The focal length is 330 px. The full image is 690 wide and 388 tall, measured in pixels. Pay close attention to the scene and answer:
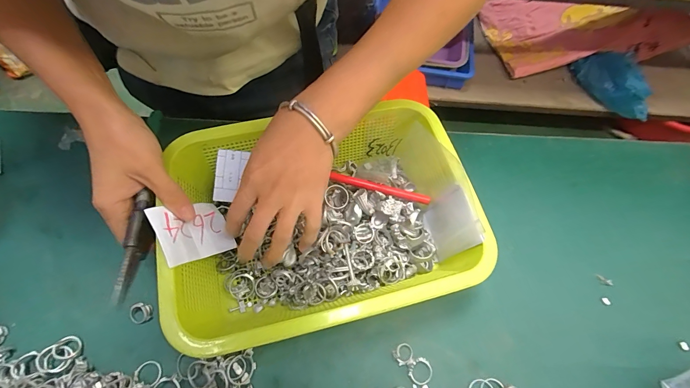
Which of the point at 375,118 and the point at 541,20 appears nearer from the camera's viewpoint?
the point at 375,118

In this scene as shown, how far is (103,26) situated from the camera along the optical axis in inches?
13.34

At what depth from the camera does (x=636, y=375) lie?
0.299 metres

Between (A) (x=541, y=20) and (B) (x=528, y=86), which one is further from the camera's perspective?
(A) (x=541, y=20)

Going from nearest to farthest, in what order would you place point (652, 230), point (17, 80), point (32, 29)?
1. point (32, 29)
2. point (652, 230)
3. point (17, 80)

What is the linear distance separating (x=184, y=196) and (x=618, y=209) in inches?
18.32

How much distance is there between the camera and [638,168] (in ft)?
1.323

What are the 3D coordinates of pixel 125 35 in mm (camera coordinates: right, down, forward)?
(-227, -164, 338)

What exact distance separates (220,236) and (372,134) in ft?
0.618

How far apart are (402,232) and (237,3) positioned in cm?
23.4

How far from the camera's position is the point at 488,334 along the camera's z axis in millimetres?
312

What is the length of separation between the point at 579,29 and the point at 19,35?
5.058 feet

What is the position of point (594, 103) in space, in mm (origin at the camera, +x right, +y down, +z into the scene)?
(868, -316, 1137)

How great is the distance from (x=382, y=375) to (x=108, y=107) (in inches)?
12.52

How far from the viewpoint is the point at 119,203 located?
25.5 cm

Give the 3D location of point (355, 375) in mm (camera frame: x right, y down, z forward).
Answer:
(10, 161, 290)

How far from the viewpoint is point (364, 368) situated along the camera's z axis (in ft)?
0.958

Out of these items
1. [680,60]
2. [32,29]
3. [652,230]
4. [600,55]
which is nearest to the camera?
[32,29]

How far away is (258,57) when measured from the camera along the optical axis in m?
0.386

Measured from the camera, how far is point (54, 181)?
0.362 m

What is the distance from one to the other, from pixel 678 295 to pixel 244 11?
485 millimetres

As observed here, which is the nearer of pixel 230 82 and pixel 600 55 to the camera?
pixel 230 82

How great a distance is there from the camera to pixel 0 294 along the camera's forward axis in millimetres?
311
